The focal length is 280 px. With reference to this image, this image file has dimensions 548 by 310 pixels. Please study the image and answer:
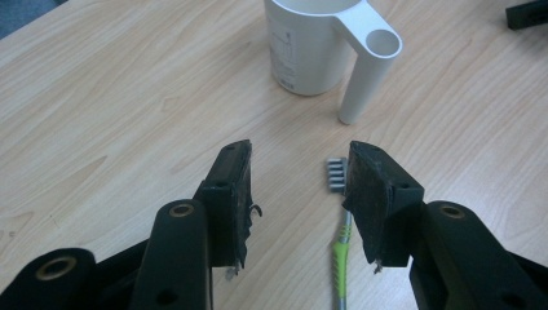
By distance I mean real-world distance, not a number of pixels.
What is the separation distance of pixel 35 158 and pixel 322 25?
0.270 metres

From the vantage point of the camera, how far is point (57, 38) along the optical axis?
29.8 centimetres

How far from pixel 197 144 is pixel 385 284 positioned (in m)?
0.191

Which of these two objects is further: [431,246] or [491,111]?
[491,111]

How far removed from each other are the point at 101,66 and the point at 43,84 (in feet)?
0.192

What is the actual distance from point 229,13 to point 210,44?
0.045 metres

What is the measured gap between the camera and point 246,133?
253mm

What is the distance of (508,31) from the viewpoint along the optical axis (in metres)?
0.285

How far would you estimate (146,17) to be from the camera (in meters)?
0.304

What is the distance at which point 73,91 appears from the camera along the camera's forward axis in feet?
0.900

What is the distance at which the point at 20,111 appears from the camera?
10.55 inches

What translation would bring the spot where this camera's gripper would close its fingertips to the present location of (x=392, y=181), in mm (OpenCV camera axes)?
(23, 0, -36)

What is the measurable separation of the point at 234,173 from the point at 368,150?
47 mm

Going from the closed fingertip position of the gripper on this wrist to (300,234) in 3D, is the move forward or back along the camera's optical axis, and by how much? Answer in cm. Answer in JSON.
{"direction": "forward", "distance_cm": 10.9}

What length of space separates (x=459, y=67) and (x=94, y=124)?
1.158 feet

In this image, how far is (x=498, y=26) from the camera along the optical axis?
28.8cm

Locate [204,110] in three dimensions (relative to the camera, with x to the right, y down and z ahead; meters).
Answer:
(-0.065, -0.042, 0.263)

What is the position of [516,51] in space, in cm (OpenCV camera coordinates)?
(24.0, -10.3, 27.6)

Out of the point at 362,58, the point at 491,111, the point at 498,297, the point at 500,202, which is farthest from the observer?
the point at 491,111

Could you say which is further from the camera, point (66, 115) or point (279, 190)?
point (66, 115)

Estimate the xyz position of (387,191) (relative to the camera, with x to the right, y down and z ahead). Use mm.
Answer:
(31, 10, 76)

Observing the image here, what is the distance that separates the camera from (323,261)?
0.215 m

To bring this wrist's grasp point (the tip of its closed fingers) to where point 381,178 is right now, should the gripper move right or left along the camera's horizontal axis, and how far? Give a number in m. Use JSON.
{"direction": "right", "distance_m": 0.021}

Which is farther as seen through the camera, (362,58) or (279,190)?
(279,190)

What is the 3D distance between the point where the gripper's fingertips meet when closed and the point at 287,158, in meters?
0.131

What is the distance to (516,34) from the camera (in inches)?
11.17

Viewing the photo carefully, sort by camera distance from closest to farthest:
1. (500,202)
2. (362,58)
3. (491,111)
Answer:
(362,58), (500,202), (491,111)
